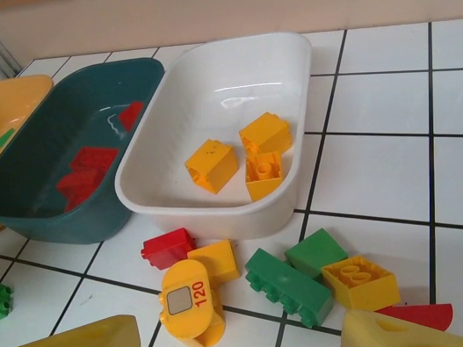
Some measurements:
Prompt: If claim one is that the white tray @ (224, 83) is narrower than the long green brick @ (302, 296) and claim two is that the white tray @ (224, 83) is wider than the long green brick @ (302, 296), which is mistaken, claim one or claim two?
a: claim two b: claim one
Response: b

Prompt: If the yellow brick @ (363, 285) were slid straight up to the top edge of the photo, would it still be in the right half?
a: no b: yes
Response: b

